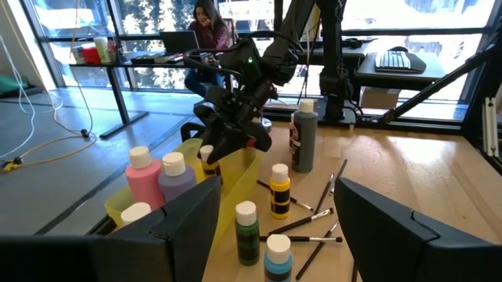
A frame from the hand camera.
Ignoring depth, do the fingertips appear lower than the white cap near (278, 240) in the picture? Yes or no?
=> No.
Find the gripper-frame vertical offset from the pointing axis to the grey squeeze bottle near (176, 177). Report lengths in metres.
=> 0.102 metres down.
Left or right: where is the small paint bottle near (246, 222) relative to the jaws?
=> Left.
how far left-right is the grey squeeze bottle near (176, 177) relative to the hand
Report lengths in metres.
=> 0.112 metres to the left.
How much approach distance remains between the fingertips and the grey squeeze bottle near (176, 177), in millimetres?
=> 204 millimetres.
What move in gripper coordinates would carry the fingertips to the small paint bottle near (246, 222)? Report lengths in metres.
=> 0.020 metres to the left; 0.157 metres down; 0.183 metres forward.
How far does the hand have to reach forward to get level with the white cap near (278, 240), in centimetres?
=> 13.8 centimetres.
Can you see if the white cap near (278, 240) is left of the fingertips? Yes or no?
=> No.
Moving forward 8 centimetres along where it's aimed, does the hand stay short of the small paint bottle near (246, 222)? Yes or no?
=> Yes.
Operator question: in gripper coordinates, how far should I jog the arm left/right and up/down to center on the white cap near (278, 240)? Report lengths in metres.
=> 0.018 metres to the right; 0.147 metres down.
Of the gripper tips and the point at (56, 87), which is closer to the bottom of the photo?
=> The gripper tips.
